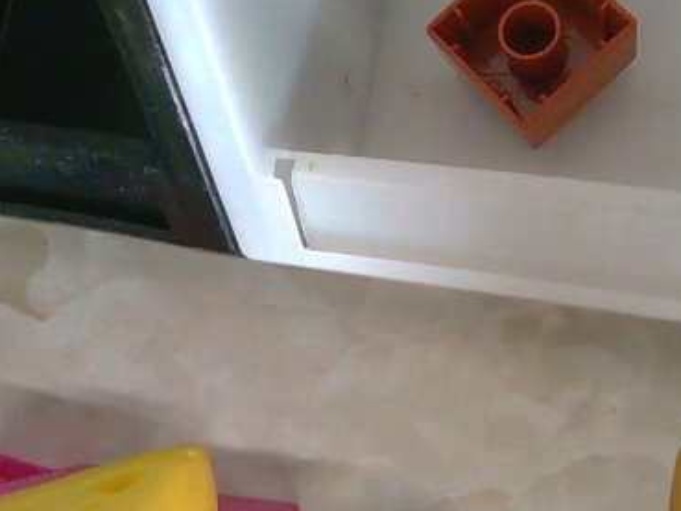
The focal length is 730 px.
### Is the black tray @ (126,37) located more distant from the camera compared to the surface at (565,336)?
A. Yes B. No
B. No

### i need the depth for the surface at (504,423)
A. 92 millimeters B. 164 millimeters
B. 164 millimeters

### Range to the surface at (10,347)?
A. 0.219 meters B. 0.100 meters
A. 0.219 meters

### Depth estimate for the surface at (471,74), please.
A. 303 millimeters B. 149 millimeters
B. 149 millimeters

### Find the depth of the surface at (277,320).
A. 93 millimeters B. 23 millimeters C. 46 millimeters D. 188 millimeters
D. 188 millimeters

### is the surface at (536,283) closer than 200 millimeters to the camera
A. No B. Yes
B. Yes

